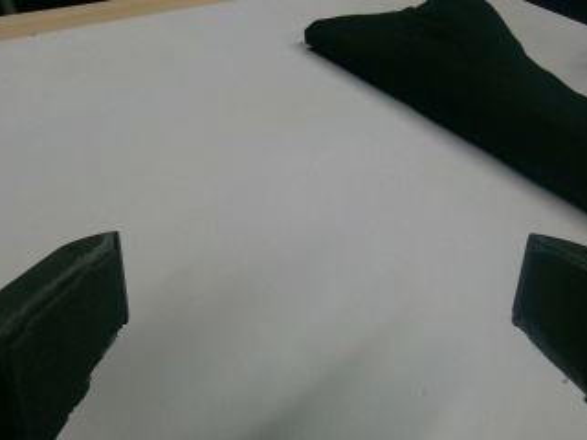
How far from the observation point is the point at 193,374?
160 millimetres

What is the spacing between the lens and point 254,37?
37.4 cm

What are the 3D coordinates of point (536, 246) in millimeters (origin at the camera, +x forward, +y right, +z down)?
(84, 51, 6)

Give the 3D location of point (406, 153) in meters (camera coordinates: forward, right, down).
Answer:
(0.281, 0.079, -0.047)

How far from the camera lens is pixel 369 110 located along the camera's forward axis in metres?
0.31

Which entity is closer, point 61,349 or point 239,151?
point 61,349

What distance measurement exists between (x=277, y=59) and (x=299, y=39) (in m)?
0.05

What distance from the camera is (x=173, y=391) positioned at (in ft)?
0.51

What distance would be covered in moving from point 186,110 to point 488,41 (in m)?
0.28

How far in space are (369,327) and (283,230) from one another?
6.8cm

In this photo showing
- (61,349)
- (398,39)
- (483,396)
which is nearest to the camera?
(61,349)

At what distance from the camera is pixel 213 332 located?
173 millimetres

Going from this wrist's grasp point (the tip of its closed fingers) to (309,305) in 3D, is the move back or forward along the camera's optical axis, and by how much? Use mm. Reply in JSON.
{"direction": "forward", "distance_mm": 76}

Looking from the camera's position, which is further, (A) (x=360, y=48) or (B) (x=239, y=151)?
(A) (x=360, y=48)

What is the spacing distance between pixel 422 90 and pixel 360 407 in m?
0.26

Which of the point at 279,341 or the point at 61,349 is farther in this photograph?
the point at 279,341

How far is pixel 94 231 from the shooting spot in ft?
0.65

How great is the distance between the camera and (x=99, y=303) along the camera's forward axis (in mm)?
74

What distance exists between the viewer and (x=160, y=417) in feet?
0.48

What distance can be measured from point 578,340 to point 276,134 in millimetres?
225

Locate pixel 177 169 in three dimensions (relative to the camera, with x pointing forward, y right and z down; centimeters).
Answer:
(23.8, -7.0, -3.0)

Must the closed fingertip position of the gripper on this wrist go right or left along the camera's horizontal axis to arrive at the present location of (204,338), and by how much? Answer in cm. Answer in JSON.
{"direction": "left", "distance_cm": 4.5}

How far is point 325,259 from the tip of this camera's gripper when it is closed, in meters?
0.10

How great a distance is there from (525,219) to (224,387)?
208 mm

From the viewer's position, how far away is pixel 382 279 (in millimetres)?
206

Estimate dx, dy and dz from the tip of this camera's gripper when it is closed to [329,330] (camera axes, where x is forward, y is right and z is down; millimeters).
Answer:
(68, 9, 43)

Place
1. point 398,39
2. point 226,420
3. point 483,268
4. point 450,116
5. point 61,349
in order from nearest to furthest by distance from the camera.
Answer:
1. point 61,349
2. point 226,420
3. point 483,268
4. point 450,116
5. point 398,39
